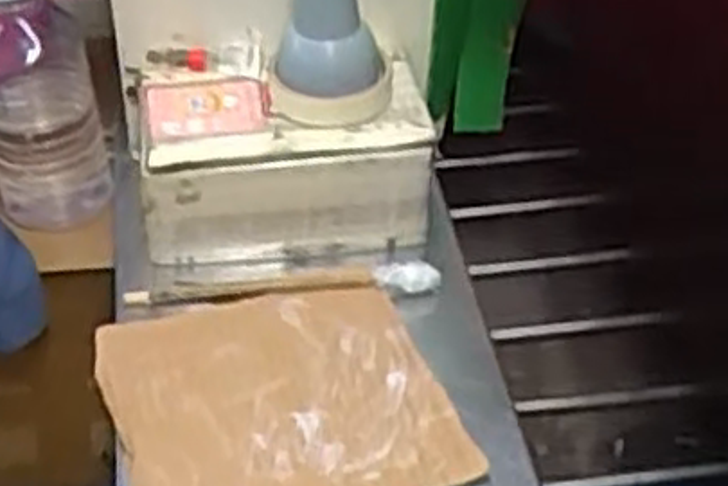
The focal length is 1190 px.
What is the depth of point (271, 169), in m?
0.77
